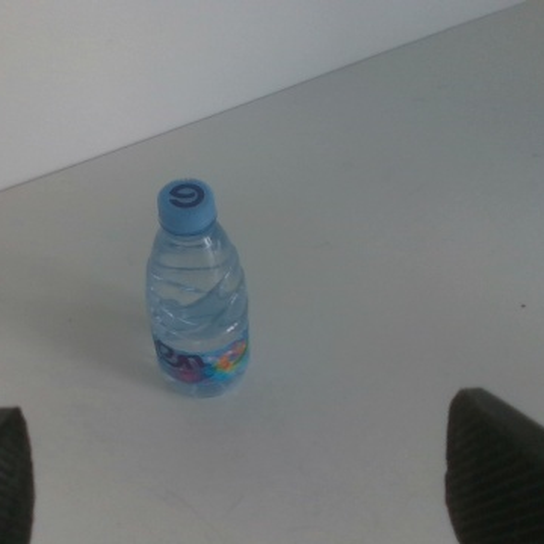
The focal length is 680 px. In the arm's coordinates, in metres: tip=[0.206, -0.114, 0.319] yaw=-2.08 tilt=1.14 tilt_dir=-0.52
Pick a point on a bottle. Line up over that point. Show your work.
Bottle: at (198, 310)
Where the gripper would land: below the image
Offset right in the image ≈ -0.018 m
Offset up in the image ≈ 0.210 m
Image right, in the arm's axes = (cos(yaw), sin(yaw)) = (cos(-2.08), sin(-2.08)) = (-0.487, -0.873)
Image up, in the arm's axes = (-sin(yaw), cos(yaw)) = (0.873, -0.487)
Move = offset right * image right + offset up * image up = -0.018 * (-0.487, -0.873) + 0.210 * (0.873, -0.487) = (0.192, -0.087) m
New position = tip + move = (0.206, -0.114) + (0.192, -0.087) = (0.398, -0.201) m
Distance to move = sqrt(0.192^2 + (-0.087)^2) = 0.211 m
Lined up before the move (within 0.02 m)? 0.211 >= 0.02, so no
